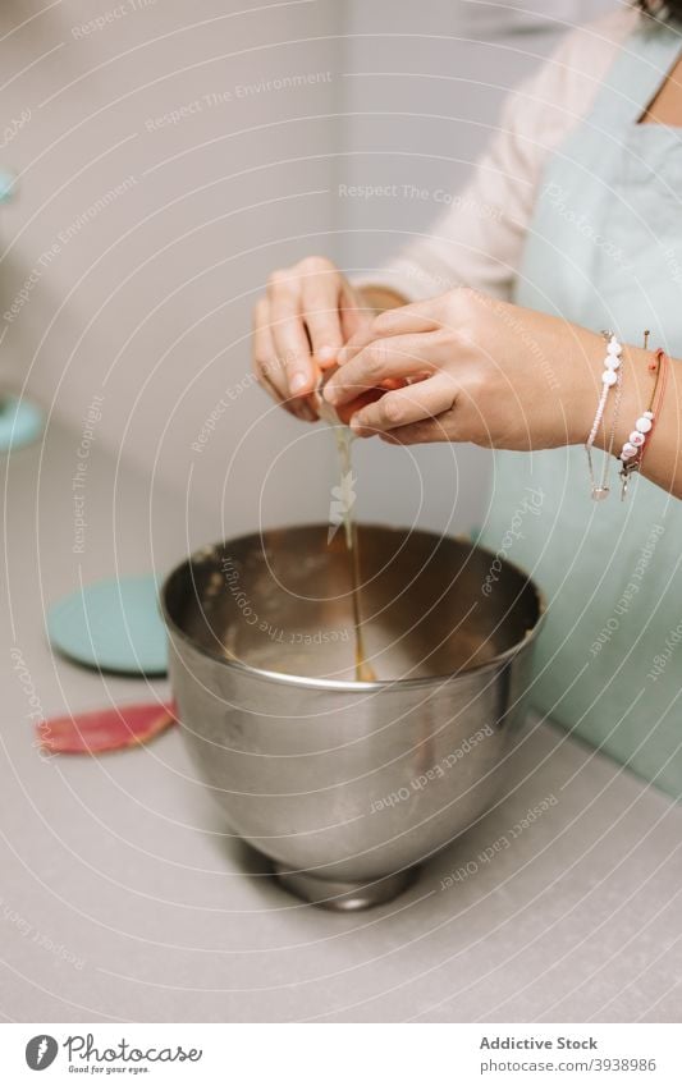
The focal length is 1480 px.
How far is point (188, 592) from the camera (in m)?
0.851
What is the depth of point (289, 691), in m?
0.710
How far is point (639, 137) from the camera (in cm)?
95.0
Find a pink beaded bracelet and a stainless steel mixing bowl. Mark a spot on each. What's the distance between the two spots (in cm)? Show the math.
Pink beaded bracelet: at (642, 425), depth ≈ 77.2 cm
Stainless steel mixing bowl: at (335, 728), depth ≈ 71.8 cm
Gap across the image ≈ 22.0 cm
Depth gap = 77.2 - 71.8 = 5.4 cm
Straight-line distance = √(gap across the image² + depth gap²) = √(22.0² + 5.4²) = 22.7 cm
